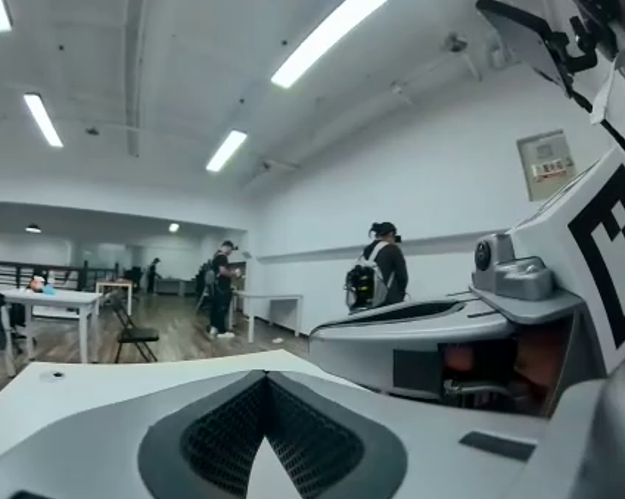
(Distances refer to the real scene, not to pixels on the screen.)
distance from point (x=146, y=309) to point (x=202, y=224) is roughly 266 centimeters
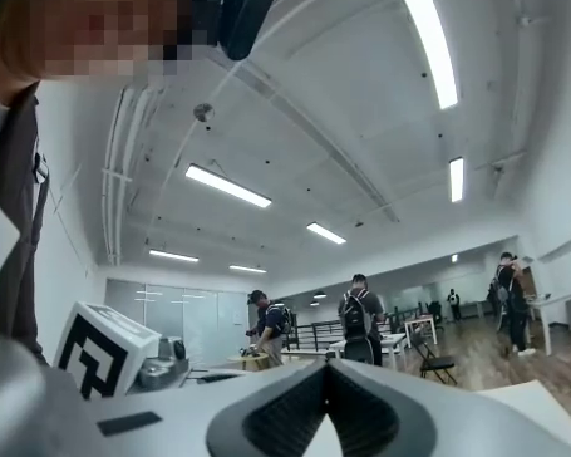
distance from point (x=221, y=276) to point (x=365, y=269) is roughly 448 centimeters
